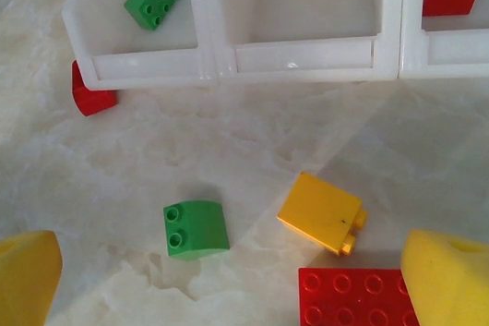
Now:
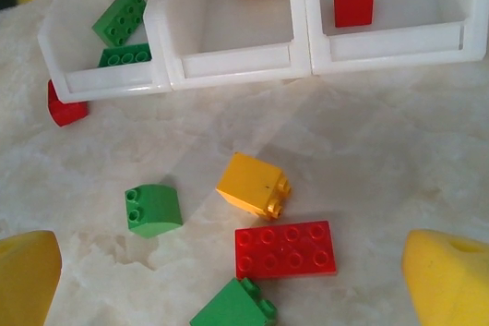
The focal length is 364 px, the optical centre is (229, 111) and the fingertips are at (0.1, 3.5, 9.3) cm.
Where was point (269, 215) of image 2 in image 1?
[341, 253]
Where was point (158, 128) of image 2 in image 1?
[199, 127]
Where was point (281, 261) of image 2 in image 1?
[360, 318]
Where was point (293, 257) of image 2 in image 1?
[375, 314]
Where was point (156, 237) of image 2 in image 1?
[198, 261]
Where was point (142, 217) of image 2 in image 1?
[185, 243]
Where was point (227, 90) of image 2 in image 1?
[283, 88]
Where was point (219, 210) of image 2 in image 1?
[274, 235]
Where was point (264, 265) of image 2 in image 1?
[337, 320]
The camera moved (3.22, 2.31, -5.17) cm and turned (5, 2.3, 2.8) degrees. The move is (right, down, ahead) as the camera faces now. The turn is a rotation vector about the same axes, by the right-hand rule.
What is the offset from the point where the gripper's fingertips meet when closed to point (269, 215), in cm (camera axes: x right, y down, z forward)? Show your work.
Same point in image 1: (341, 253)
Lens distortion: small
With the camera's turn undone = (341, 253) rotated by (-5, -2.3, -2.8) degrees = (337, 283)
Parallax in x = 337 - 269 = 68 px
Pixels from centre = 337 - 229 = 108 px
Depth = (focal length × move right - pixels from centre × move ahead) / parallax = (364 × 3.22 - 108 × (-5.17)) / 68 = (1172.08 - (-558.36)) / 68 = 1730.44 / 68 = 25.4 cm
Right of the camera = (x - centre x) × depth / focal length = (269 - 229) × 25.4 / 364 = 2.8 cm
Down from the camera = (y - centre y) × depth / focal length = (215 - 111) × 25.4 / 364 = 7.3 cm
From the fingertips = (right, down, depth) - fingertips = (2.8, 7.3, 25.4) - (0.1, 3.5, 9.3) = (2.7, 3.8, 16.1) cm
Would closing now pinch that exact spot? no
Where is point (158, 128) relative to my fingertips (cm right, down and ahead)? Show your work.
Same point in image 1: (199, 127)
Lens distortion: small
With the camera's turn undone = (199, 127) rotated by (-5, -2.3, -2.8) degrees = (186, 161)
Parallax in y = 161 - 128 = 33 px
Pixels from centre = 161 - 111 = 50 px
Depth = (focal length × move down - pixels from centre × move ahead) / parallax = (364 × 2.31 - 50 × (-5.17)) / 33 = (840.84 - (-258.5)) / 33 = 1099.34 / 33 = 33.3 cm
Right of the camera = (x - centre x) × depth / focal length = (158 - 229) × 33.3 / 364 = -6.5 cm
Down from the camera = (y - centre y) × depth / focal length = (128 - 111) × 33.3 / 364 = 1.6 cm
From the fingertips = (right, down, depth) - fingertips = (-6.5, 1.6, 33.3) - (0.1, 3.5, 9.3) = (-6.6, -1.9, 24.0) cm
Would closing now pinch that exact spot? no
